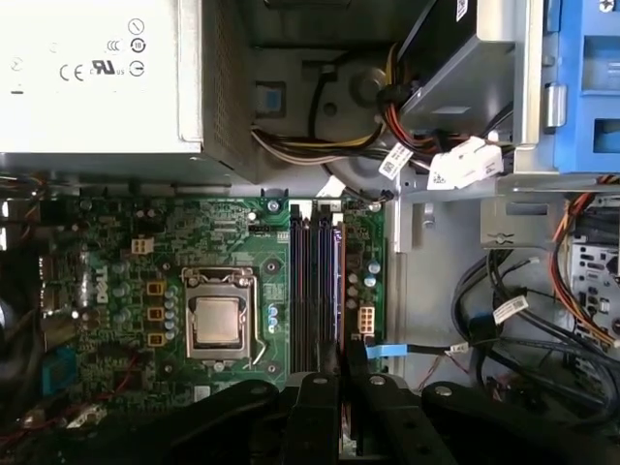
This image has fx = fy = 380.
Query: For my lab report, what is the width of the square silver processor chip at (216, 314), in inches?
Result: 1.3 in
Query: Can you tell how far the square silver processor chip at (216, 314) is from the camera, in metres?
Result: 0.271 m
